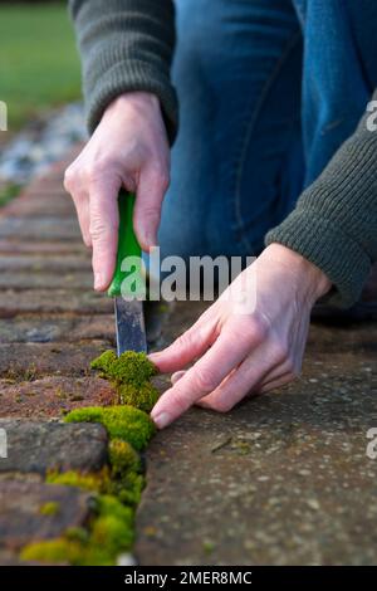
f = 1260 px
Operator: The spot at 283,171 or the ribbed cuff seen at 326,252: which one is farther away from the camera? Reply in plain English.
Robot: Seen from the camera, of the spot at 283,171 and the ribbed cuff seen at 326,252 the further one is the spot at 283,171.
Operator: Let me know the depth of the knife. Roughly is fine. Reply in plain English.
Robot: In camera coordinates, the knife has a depth of 1057 millimeters.
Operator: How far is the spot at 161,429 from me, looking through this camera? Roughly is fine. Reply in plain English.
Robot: The camera is separated from the spot at 161,429 by 955 millimeters.
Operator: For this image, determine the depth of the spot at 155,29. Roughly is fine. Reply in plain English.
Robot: Along the camera's viewing axis, the spot at 155,29 is 1298 millimeters out.
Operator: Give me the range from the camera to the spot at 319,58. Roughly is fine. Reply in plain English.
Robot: The estimated depth of the spot at 319,58 from the camera is 1223 millimeters.
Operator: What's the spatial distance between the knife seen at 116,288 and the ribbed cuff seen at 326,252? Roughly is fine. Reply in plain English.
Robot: Measured in 3D, the distance from the knife seen at 116,288 to the ribbed cuff seen at 326,252 is 180 millimeters.
